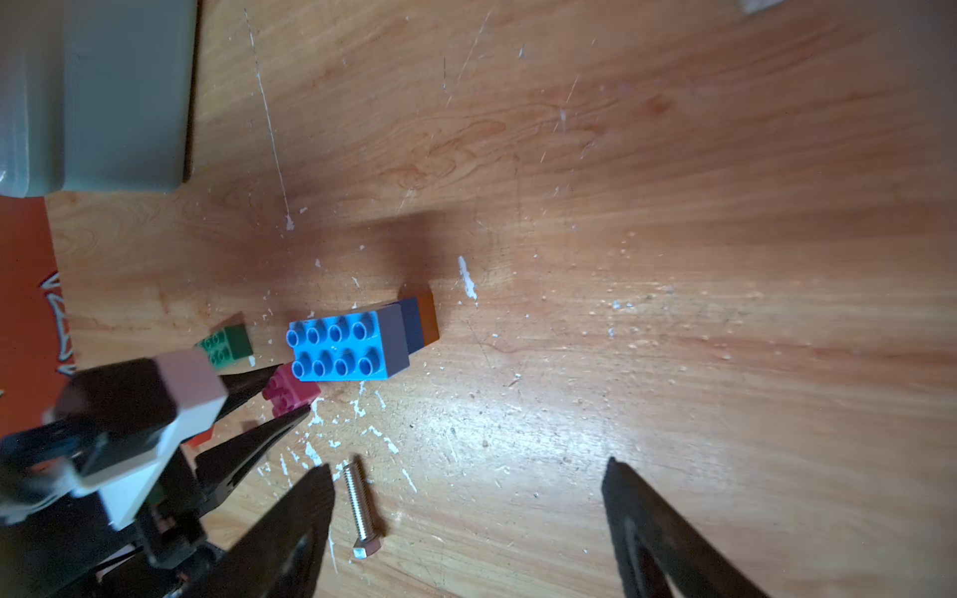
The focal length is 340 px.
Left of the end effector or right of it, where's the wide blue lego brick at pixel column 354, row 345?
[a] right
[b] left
[b] left
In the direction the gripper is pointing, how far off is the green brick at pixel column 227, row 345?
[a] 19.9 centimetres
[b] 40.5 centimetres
[a] 19.9 centimetres
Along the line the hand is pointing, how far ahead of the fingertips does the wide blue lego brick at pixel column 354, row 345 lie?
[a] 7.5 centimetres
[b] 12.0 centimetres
[a] 7.5 centimetres
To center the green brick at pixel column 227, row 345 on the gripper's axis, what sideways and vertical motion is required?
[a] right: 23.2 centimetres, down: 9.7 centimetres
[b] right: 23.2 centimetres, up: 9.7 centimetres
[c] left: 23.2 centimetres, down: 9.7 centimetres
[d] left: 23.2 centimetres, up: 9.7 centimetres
[c] left: 23.2 centimetres, down: 9.7 centimetres
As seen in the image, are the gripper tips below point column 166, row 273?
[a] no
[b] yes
[b] yes
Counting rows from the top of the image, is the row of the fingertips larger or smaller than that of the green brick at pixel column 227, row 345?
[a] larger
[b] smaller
[a] larger
